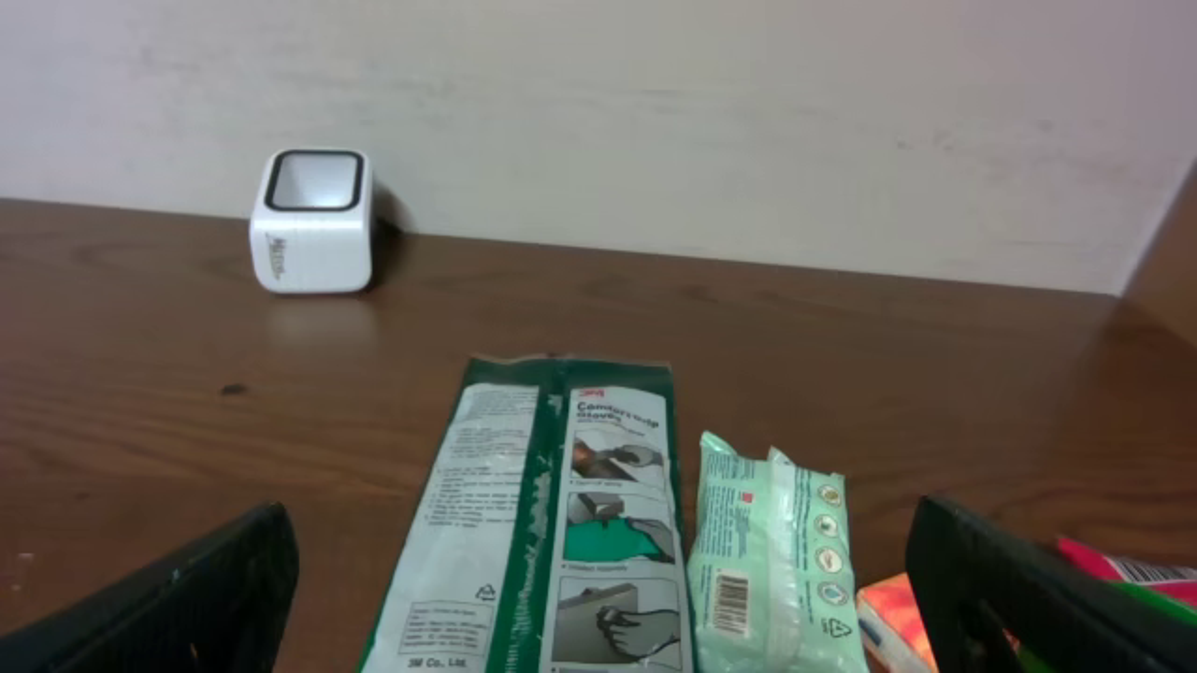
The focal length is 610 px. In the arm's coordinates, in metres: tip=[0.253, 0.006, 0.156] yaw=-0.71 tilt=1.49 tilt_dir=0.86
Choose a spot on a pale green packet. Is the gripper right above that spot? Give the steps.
Pale green packet: pixel (771, 550)
Where the gripper would land: below the picture
Error right in the picture ≈ 0.092 m
Error up in the picture ≈ 0.134 m
Picture right, in the arm's axes = (cos(yaw), sin(yaw)) = (cos(-0.71), sin(-0.71)) = (0.758, -0.652)
Picture up, in the arm's axes = (-sin(yaw), cos(yaw)) = (0.652, 0.758)
Move = error right × picture right + error up × picture up = 0.092 × (0.758, -0.652) + 0.134 × (0.652, 0.758) = (0.157, 0.042) m
Goal = tip + move = (0.253, 0.006) + (0.157, 0.042) = (0.410, 0.048) m
Distance to move = √(0.157² + 0.042²) = 0.163 m
Lined up (within 0.02 m)? 0.163 ≥ 0.02, so no
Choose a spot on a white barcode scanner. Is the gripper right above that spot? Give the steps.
White barcode scanner: pixel (315, 221)
Where the gripper would land: below the picture
Error right in the picture ≈ -0.209 m
Error up in the picture ≈ 0.374 m
Picture right, in the arm's axes = (cos(yaw), sin(yaw)) = (cos(-0.71), sin(-0.71)) = (0.758, -0.652)
Picture up, in the arm's axes = (-sin(yaw), cos(yaw)) = (0.652, 0.758)
Move = error right × picture right + error up × picture up = -0.209 × (0.758, -0.652) + 0.374 × (0.652, 0.758) = (0.085, 0.420) m
Goal = tip + move = (0.253, 0.006) + (0.085, 0.420) = (0.338, 0.426) m
Distance to move = √(0.085² + 0.420²) = 0.429 m
Lined up (within 0.02 m)? 0.429 ≥ 0.02, so no
